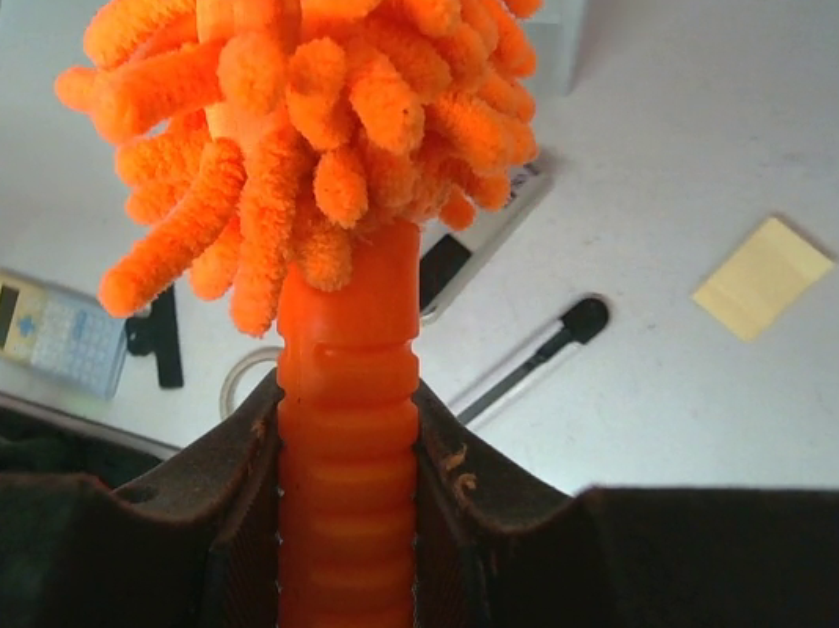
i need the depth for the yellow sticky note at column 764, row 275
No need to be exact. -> 43 centimetres, roughly.
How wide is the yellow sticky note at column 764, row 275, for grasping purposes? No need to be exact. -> About 5 centimetres, judging by the image.
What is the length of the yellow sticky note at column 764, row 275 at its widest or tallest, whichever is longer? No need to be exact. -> Somewhere around 8 centimetres.
